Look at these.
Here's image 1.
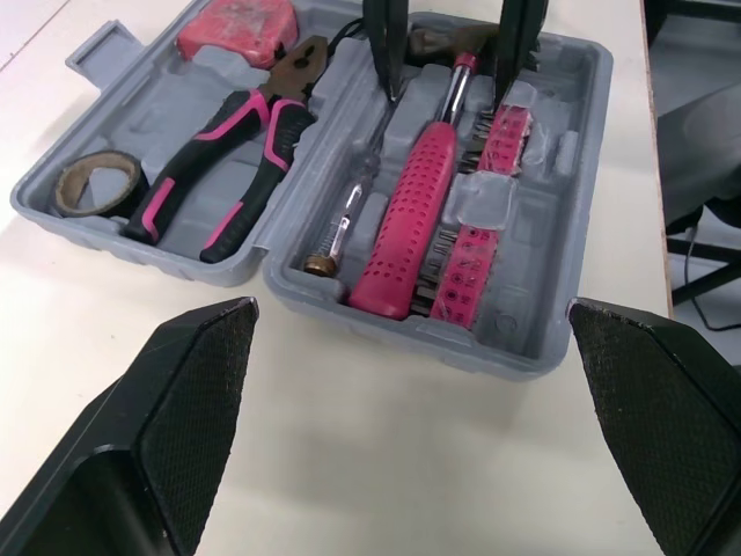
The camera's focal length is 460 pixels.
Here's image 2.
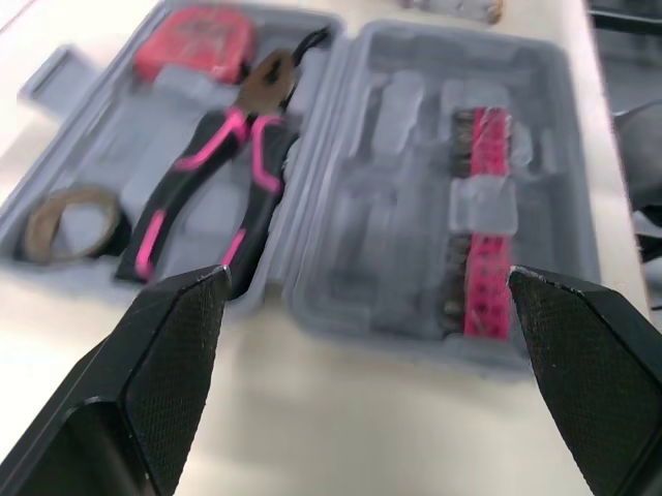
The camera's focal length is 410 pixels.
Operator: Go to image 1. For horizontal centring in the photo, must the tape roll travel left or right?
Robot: right
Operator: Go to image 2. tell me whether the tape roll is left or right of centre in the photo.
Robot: left
